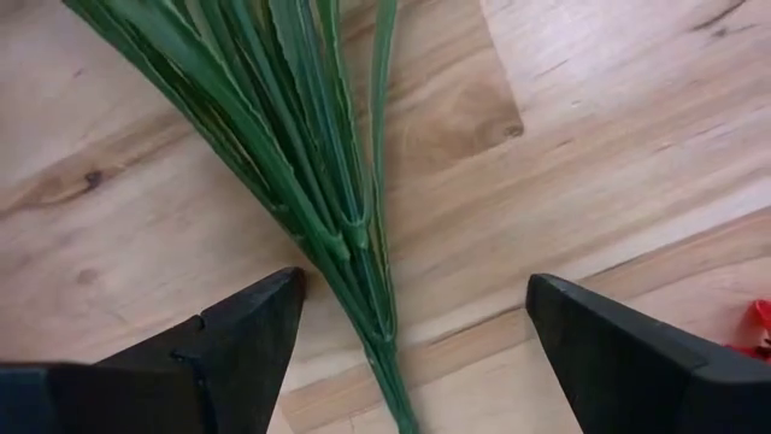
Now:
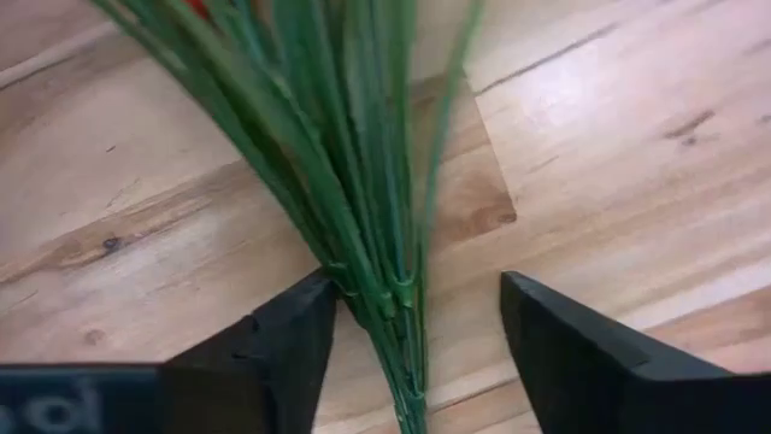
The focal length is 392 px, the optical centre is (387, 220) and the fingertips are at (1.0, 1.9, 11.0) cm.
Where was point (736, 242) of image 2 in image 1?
[763, 149]
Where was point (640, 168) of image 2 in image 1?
[661, 67]
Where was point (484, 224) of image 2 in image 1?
[489, 139]
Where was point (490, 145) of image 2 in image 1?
[494, 48]
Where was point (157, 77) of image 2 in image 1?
out of view
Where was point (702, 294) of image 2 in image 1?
[724, 208]
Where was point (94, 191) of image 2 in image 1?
[66, 122]
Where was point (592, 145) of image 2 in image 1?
[607, 43]
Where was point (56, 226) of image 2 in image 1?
[33, 160]
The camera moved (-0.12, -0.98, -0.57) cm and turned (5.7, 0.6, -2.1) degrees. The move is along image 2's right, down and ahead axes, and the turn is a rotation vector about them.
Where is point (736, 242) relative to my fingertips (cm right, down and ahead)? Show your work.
In image 1: (763, 149)
Lens distortion: small
With the camera's turn undone = (763, 149) rotated by (-5.7, -0.6, 2.1) degrees = (753, 203)
Shift in y = 203 - 242 = -39 px
Pixels from centre = 203 - 220 = -17 px
Depth = (focal length * move down - pixels from centre * move ahead) / shift = (392 * (-0.98) - (-17) * (-0.57)) / (-39) = (-384.16 - 9.69) / (-39) = -393.85 / (-39) = 10.1 cm
Right of the camera = (x - centre x) * depth / focal length = (736 - 387) * 10.1 / 392 = 9.0 cm
Down from the camera = (y - centre y) * depth / focal length = (242 - 220) * 10.1 / 392 = 0.6 cm
From the fingertips = (right, down, depth) - fingertips = (9.0, 0.6, 10.1) - (1.0, 1.9, 11.0) = (8.0, -1.3, -0.9) cm
Between the fingers? no
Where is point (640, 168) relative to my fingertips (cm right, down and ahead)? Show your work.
In image 1: (661, 67)
Lens distortion: small
With the camera's turn undone = (661, 67) rotated by (-5.7, -0.6, 2.1) degrees = (651, 121)
Shift in y = 121 - 168 = -47 px
Pixels from centre = 121 - 220 = -99 px
Depth = (focal length * move down - pixels from centre * move ahead) / shift = (392 * (-0.98) - (-99) * (-0.57)) / (-47) = (-384.16 - 56.43) / (-47) = -440.59 / (-47) = 9.4 cm
Right of the camera = (x - centre x) * depth / focal length = (640 - 387) * 9.4 / 392 = 6.1 cm
Down from the camera = (y - centre y) * depth / focal length = (168 - 220) * 9.4 / 392 = -1.2 cm
From the fingertips = (right, down, depth) - fingertips = (6.1, -1.2, 9.4) - (1.0, 1.9, 11.0) = (5.1, -3.1, -1.6) cm
Between the fingers? no
